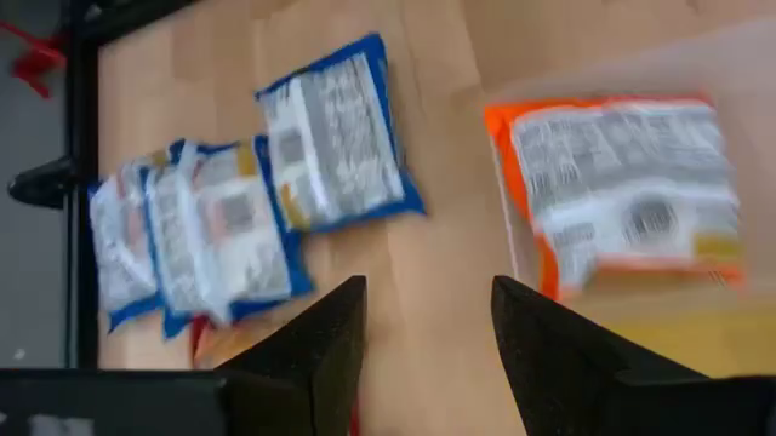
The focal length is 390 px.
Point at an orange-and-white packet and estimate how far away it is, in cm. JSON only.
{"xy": [625, 193], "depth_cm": 19.0}
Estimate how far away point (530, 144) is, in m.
0.205
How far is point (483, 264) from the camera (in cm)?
26.9
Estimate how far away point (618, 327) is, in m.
0.236
